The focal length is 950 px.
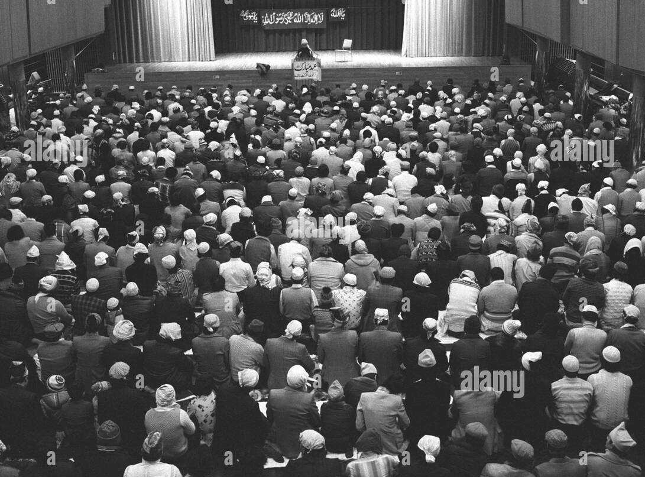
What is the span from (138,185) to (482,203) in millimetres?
4739

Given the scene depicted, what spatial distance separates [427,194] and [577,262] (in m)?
3.24

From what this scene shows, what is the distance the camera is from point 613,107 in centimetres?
2082

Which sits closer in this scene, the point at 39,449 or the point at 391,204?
the point at 39,449

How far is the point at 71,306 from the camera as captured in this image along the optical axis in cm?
1055

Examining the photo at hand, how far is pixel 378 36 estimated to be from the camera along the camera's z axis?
3327cm

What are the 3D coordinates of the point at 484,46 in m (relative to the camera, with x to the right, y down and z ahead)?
(5.27, -6.23, 31.18)

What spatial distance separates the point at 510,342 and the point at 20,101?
14919 mm

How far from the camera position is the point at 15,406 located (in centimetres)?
753

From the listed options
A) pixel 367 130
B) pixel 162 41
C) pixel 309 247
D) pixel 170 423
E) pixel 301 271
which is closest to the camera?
pixel 170 423

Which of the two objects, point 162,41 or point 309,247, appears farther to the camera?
point 162,41

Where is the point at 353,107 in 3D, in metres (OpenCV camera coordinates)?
(0.60, -2.57, 18.74)

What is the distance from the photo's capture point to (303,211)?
1226cm

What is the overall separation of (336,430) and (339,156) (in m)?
8.44

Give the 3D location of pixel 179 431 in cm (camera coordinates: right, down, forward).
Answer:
(-113, 153, 751)

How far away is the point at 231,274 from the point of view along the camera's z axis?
10.2 metres

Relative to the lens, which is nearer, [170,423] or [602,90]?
[170,423]

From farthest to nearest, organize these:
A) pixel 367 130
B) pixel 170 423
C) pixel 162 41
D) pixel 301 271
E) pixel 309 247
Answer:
pixel 162 41
pixel 367 130
pixel 309 247
pixel 301 271
pixel 170 423

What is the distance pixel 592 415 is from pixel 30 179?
29.4 ft

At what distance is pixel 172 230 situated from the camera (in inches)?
452

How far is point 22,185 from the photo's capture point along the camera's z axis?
44.5ft

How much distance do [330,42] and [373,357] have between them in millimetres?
25936

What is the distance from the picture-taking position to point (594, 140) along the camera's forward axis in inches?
643
